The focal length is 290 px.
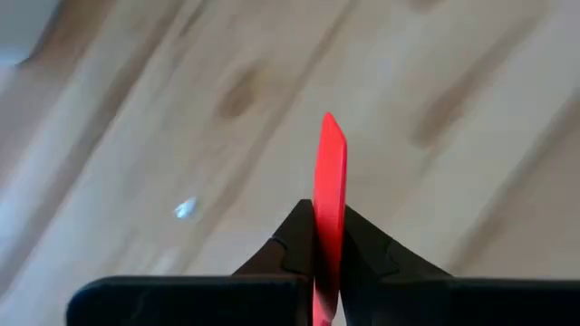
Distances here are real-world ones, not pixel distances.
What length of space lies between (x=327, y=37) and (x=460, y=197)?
0.12 m

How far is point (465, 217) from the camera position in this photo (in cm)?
16.0

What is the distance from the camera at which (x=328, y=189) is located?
8.0 cm

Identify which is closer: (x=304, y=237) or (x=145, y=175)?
(x=304, y=237)

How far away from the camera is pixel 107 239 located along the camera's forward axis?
0.20 m

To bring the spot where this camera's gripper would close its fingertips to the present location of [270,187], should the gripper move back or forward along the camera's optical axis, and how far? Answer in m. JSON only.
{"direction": "forward", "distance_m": 0.068}

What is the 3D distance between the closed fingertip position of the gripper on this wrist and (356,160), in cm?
6.8

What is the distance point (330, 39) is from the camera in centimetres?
16.9

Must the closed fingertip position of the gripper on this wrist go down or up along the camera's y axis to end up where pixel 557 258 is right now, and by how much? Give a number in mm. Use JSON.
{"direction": "down", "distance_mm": 30}

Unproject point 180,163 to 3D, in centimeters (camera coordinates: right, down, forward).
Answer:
(-7.1, -0.1, 18.6)

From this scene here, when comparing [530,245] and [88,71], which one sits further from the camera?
[88,71]

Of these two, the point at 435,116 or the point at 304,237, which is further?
the point at 435,116

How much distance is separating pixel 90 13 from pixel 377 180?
215 millimetres

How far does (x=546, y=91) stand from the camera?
15.2 centimetres

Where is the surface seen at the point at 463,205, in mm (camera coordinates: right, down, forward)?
(94, 22, 160)

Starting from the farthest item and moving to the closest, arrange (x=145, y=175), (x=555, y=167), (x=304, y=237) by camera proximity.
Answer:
1. (x=145, y=175)
2. (x=555, y=167)
3. (x=304, y=237)

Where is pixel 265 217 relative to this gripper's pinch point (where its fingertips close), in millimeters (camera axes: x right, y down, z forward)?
(-26, 13, 69)

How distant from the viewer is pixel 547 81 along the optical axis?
151mm

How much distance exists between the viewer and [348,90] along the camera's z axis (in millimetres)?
168

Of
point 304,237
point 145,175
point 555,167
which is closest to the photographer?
point 304,237

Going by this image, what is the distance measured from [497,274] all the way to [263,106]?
0.529 feet

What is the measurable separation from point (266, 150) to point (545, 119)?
151 mm

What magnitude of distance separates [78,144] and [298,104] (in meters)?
0.15

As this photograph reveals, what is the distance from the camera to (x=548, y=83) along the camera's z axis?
0.497 feet

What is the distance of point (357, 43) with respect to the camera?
0.545ft

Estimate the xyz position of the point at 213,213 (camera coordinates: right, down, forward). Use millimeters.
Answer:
(-49, 30, 184)

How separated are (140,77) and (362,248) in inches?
7.20
